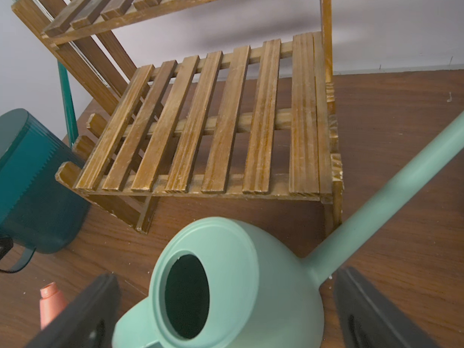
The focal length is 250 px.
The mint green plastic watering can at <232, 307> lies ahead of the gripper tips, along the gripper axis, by 3.5cm.
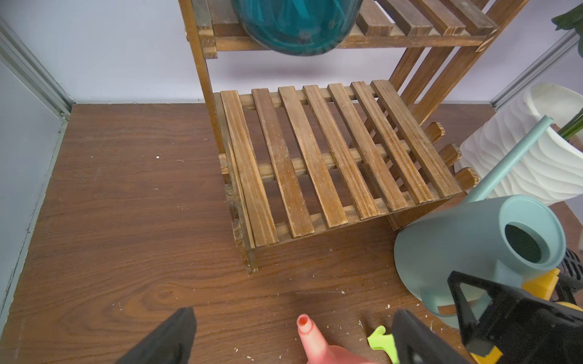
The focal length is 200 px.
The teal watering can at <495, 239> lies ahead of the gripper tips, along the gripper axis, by 12.4cm.
